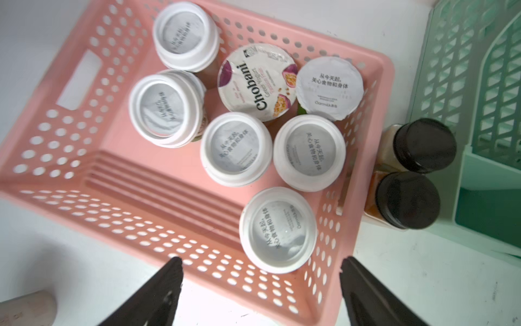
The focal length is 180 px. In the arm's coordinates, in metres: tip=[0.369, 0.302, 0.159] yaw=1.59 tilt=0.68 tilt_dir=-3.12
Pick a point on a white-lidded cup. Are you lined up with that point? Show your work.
White-lidded cup: at (277, 230)
Going straight down, the gripper lands at: (261, 241)
Error right in the picture: about 0.014 m
Error up in the picture: about 0.009 m
Picture right, in the arm's axes = (cos(yaw), sin(yaw)) = (cos(1.59), sin(1.59)) = (-0.019, 1.000)
Picture up, in the arm's axes = (-sin(yaw), cos(yaw)) = (-1.000, -0.019)
Move = error right * picture right + error up * picture up = 0.014 * (-0.019, 1.000) + 0.009 * (-1.000, -0.019) = (-0.009, 0.014) m
Target = tip + move = (0.369, 0.302) + (-0.009, 0.014) = (0.360, 0.316) m
Length of the move = sqrt((-0.009)^2 + 0.014^2) = 0.017 m
Lined up (within 0.02 m)? 0.017 < 0.02, so yes
